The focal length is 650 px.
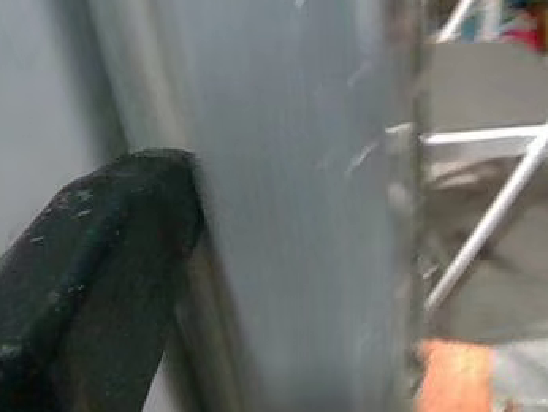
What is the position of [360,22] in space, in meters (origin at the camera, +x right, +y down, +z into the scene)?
(0.012, -0.025, 0.085)

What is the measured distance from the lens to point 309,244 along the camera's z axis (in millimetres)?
110

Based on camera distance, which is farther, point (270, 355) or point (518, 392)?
point (518, 392)

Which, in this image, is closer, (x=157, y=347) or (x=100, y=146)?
(x=157, y=347)

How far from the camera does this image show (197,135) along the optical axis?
96 millimetres

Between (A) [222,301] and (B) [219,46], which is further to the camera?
(A) [222,301]

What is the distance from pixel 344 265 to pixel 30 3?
0.06m

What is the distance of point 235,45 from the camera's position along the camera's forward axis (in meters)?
0.09

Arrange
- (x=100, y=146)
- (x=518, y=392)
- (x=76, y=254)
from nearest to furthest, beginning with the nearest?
1. (x=76, y=254)
2. (x=100, y=146)
3. (x=518, y=392)

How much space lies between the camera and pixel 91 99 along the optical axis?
0.11 metres

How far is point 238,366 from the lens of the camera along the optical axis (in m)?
0.13

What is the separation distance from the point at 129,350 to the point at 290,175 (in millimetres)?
34

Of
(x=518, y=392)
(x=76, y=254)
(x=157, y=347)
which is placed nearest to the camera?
(x=76, y=254)

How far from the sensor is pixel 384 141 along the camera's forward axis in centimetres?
9.9

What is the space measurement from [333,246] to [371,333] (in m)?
0.02

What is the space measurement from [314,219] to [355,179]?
0.035 ft

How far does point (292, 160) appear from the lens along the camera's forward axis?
0.10 metres

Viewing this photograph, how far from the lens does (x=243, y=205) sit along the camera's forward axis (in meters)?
0.10

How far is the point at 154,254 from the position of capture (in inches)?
3.43

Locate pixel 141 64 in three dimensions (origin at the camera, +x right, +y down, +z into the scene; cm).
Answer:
(-1.9, -2.0, 9.4)

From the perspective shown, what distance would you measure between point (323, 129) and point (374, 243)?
0.03 metres

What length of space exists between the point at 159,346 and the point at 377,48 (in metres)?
0.05

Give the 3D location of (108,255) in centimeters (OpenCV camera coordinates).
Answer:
(-1.8, 0.5, 7.4)
